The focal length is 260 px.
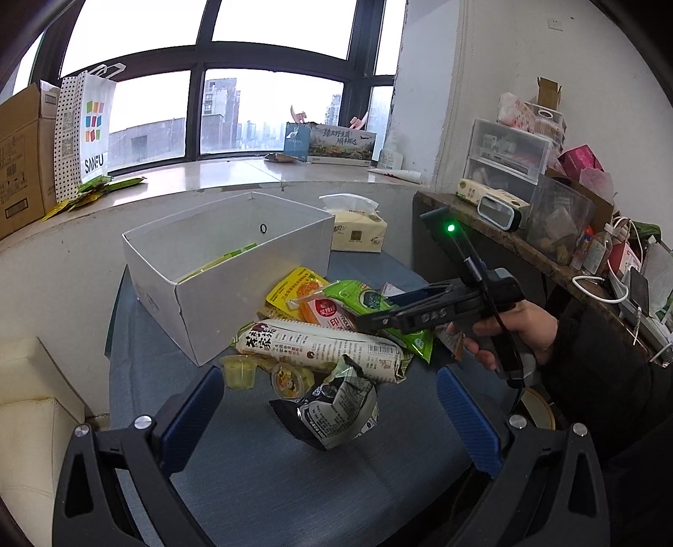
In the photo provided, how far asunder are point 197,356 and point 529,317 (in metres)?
0.35

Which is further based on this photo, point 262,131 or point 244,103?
point 262,131

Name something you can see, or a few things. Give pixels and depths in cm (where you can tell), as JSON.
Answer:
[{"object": "tissue pack", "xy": [357, 231], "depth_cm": 54.6}, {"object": "open white box", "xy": [235, 269], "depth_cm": 26.8}, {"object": "cluttered side shelf", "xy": [526, 236], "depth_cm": 54.6}, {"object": "long white pack", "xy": [319, 345], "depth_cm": 24.4}, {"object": "crumpled dark pack", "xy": [336, 407], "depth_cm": 19.6}, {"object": "paper bag", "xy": [86, 130]}]

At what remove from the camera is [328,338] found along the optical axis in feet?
0.83

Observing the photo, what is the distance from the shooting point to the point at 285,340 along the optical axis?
9.63 inches

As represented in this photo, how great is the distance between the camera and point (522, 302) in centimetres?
19.8

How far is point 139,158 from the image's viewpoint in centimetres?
71.4

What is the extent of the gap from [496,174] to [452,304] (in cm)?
87.1

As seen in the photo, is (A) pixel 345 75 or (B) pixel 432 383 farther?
(A) pixel 345 75

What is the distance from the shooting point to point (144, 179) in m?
0.56

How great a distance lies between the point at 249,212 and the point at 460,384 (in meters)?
0.51

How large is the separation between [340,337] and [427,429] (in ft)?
0.49

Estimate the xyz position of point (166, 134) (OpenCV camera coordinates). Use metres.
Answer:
(-0.654, -0.618, 0.725)

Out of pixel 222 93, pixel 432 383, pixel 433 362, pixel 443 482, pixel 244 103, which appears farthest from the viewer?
pixel 244 103

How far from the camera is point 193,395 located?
0.260 feet

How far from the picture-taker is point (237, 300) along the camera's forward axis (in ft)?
0.95

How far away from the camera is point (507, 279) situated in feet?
0.62

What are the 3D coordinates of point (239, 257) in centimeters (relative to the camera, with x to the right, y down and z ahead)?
(-10.0, -3.7, 26.8)
